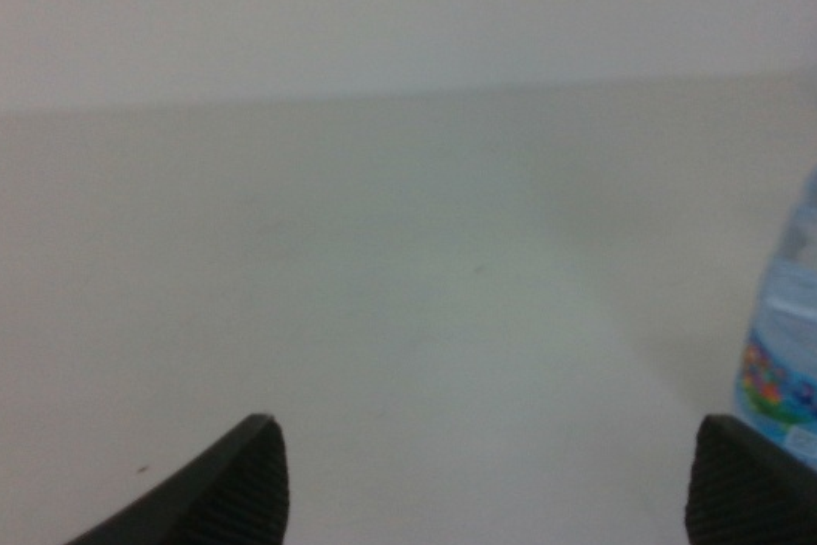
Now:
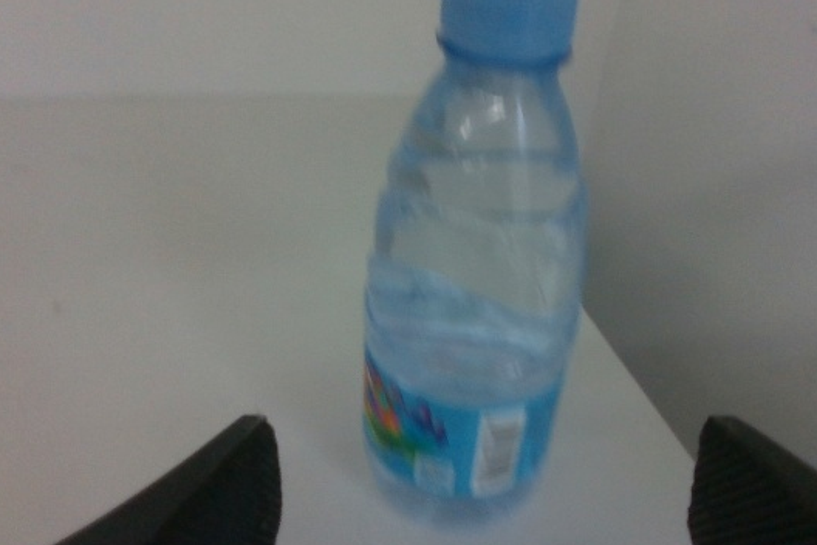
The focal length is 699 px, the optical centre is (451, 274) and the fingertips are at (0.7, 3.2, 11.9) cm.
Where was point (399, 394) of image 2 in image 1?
[784, 371]
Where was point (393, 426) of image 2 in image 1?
[772, 397]
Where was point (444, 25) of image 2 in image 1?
out of view
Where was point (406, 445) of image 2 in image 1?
[782, 413]
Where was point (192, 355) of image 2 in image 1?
[584, 314]
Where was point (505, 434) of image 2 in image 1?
out of view
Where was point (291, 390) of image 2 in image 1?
[670, 352]
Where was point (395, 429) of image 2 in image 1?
[773, 399]
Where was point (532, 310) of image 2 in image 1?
out of view
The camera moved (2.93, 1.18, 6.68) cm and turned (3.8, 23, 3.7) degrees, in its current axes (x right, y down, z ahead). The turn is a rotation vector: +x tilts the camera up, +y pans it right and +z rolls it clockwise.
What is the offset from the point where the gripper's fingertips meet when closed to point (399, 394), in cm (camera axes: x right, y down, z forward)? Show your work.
Same point in image 1: (784, 371)
Lens distortion: small
Corrected for the turn = (784, 371) rotated by (-3.8, -23, -3.7) degrees = (489, 396)
Disparity in x = 489 - 399 = 90 px
Pixels from centre = 489 - 451 = 38 px
Depth = (focal length * move right - pixels from centre * move ahead) / disparity = (699 * 2.93 - 38 * 6.68) / 90 = (2048.07 - 253.84) / 90 = 1794.23 / 90 = 19.9 cm
Right of the camera = (x - centre x) * depth / focal length = (399 - 451) * 19.9 / 699 = -1.5 cm
Down from the camera = (y - centre y) * depth / focal length = (394 - 274) * 19.9 / 699 = 3.4 cm
From the fingertips = (right, down, depth) - fingertips = (-1.5, 3.4, 19.9) - (0.7, 3.2, 11.9) = (-2.2, 0.2, 8.0) cm
Would the fingertips close on that exact spot? no
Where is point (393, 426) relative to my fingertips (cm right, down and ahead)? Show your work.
Same point in image 1: (772, 397)
Lens distortion: small
Corrected for the turn = (772, 397) rotated by (-3.8, -23, -3.7) degrees = (481, 421)
Disparity in x = 481 - 393 = 88 px
Pixels from centre = 481 - 451 = 30 px
Depth = (focal length * move right - pixels from centre * move ahead) / disparity = (699 * 2.93 - 30 * 6.68) / 88 = (2048.07 - 200.4) / 88 = 1847.67 / 88 = 21.0 cm
Right of the camera = (x - centre x) * depth / focal length = (393 - 451) * 21.0 / 699 = -1.7 cm
Down from the camera = (y - centre y) * depth / focal length = (426 - 274) * 21.0 / 699 = 4.6 cm
From the fingertips = (right, down, depth) - fingertips = (-1.7, 4.6, 21.0) - (0.7, 3.2, 11.9) = (-2.4, 1.4, 9.1) cm
Would the fingertips close on that exact spot? no
